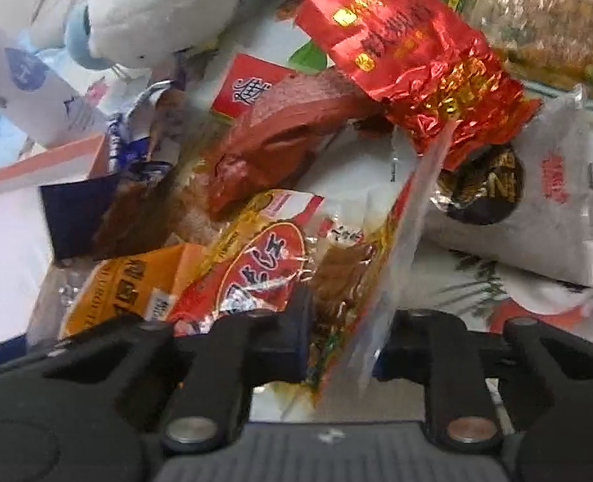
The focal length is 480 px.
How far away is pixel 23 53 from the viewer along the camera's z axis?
326 millimetres

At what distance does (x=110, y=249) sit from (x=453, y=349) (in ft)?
0.696

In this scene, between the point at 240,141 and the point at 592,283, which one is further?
the point at 240,141

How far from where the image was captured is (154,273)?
0.225 metres

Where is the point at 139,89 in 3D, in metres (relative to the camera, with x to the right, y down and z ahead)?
(-0.144, -0.133, 0.400)

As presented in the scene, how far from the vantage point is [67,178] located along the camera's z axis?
15.20 inches

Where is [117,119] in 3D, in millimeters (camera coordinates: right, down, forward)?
(-108, -69, 263)

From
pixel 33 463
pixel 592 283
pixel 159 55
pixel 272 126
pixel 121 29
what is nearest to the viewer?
pixel 33 463

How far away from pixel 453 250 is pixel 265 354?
126 mm

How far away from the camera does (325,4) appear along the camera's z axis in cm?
19.3

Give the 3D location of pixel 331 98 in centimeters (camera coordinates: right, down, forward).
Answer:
(1.6, -6.7, 21.8)

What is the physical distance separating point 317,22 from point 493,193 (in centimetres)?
10.6

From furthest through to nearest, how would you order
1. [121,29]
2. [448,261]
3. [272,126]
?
[121,29], [272,126], [448,261]

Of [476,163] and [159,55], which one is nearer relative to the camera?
[476,163]

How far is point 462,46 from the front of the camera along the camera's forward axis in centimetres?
17.3

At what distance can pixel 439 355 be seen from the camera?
8.2 centimetres

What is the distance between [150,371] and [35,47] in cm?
81.8

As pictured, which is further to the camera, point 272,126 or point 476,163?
point 272,126

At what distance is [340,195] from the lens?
9.28 inches

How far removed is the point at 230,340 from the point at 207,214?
0.187 m

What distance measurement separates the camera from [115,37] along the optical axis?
31.3 cm

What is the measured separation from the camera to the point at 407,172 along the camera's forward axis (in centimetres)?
22.0

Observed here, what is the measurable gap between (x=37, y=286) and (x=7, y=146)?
30.2 cm
